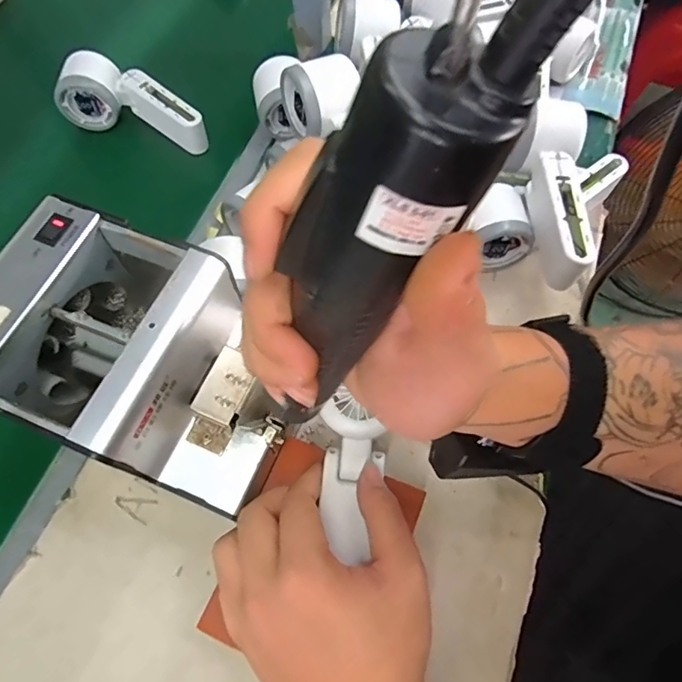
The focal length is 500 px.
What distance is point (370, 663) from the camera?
237 millimetres

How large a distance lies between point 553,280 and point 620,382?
0.167 metres

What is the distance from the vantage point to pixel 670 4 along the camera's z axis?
1099mm

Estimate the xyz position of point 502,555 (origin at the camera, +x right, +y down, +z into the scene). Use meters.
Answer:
(0.112, 0.149, 0.346)

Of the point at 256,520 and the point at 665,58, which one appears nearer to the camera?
the point at 256,520

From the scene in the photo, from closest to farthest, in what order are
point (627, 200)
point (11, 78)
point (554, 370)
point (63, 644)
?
1. point (554, 370)
2. point (63, 644)
3. point (11, 78)
4. point (627, 200)

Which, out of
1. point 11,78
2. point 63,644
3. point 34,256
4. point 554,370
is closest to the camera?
point 554,370

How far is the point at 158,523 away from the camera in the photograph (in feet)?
1.193

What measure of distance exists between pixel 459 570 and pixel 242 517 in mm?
156

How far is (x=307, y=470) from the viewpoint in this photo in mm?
311

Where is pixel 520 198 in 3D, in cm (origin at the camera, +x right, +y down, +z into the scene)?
(15.2, -12.1, 42.5)

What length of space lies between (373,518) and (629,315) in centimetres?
123.7

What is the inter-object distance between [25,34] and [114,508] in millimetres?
705

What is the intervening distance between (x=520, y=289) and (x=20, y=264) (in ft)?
1.219

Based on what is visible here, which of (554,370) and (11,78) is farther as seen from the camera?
(11,78)

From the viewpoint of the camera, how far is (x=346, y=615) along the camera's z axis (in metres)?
0.243

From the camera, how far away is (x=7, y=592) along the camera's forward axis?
33.3 cm

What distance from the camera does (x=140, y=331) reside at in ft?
0.867

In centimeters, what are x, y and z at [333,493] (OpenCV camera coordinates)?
(-0.5, 9.4, 30.6)

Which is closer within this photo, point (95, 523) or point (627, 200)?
point (95, 523)

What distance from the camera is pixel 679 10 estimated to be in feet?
3.596

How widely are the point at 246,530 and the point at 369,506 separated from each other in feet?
0.237

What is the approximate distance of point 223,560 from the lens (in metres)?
0.285
